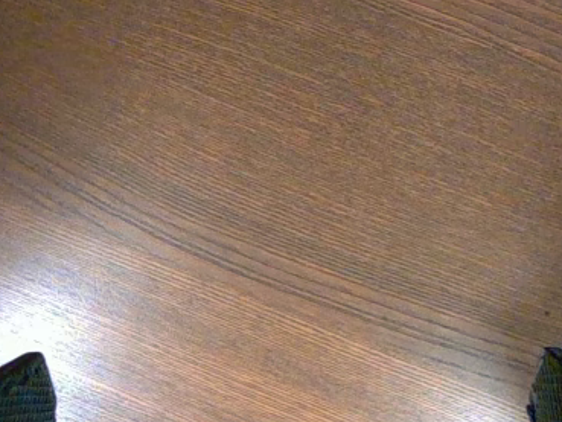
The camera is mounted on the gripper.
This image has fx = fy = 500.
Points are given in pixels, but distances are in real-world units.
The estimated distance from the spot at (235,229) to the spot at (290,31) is 114 millimetres.
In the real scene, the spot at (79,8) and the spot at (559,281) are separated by 305 millimetres, point to point.
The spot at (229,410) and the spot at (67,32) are 245 millimetres apart.
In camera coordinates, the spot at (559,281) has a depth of 264 millimetres.
